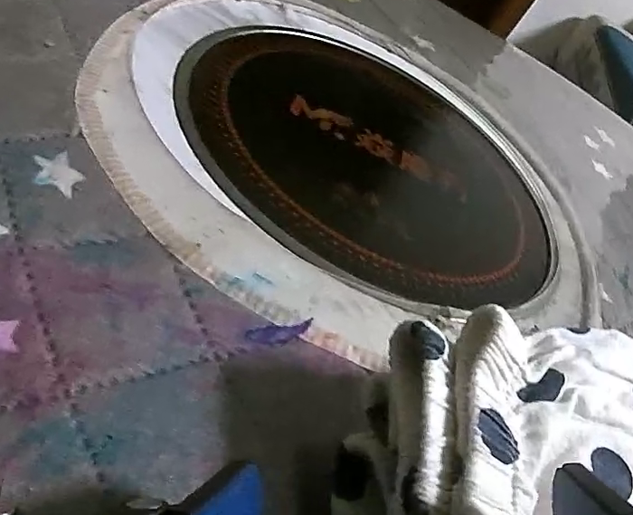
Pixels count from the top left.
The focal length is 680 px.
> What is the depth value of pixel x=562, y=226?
0.410 m
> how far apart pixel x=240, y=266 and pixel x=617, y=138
0.496 m
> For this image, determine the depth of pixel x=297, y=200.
0.299 m
